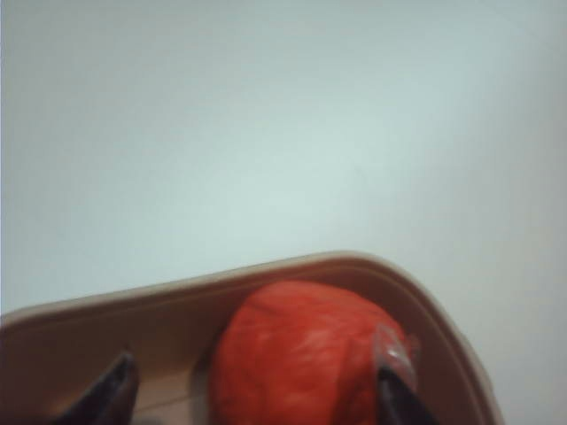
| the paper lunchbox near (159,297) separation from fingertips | 3 in |
